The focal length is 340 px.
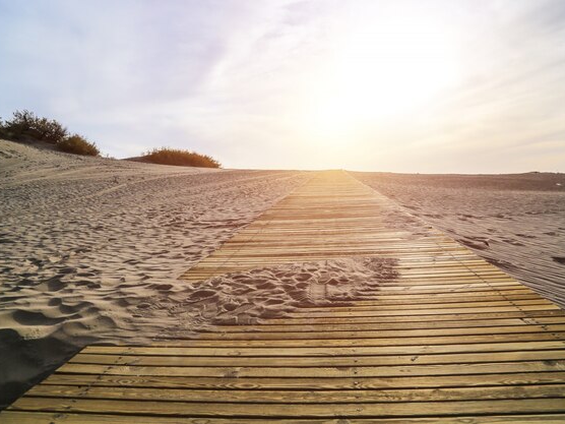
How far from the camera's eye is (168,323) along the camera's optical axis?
2.95 m

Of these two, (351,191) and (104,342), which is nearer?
(104,342)

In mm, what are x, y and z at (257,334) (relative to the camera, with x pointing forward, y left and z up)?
(2640, 189, -936)

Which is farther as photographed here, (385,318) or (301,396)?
(385,318)

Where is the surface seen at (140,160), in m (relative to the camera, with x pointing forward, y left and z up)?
(27.83, 11.35, 4.15)

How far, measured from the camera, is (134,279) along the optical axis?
4.23 m

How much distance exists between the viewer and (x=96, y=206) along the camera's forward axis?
33.7ft

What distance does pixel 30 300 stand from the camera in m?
3.63

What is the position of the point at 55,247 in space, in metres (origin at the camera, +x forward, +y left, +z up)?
(5.96, 3.88, -0.61)

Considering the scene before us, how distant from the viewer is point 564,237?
670 cm

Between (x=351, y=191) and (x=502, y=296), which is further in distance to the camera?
(x=351, y=191)

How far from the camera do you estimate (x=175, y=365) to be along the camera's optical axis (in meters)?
2.29

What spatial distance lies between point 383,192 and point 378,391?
11894mm

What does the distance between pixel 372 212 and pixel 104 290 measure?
558 cm

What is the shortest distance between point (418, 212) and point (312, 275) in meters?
6.26

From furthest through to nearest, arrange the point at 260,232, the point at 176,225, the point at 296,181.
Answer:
the point at 296,181 → the point at 176,225 → the point at 260,232

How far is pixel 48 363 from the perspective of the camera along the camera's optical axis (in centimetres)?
257

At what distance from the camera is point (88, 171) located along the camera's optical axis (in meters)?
16.7

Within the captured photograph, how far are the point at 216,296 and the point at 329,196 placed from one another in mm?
7575

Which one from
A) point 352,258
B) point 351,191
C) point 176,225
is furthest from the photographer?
point 351,191

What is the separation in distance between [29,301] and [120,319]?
128 cm

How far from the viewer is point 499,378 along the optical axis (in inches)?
77.4

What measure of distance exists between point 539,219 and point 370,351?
899 centimetres
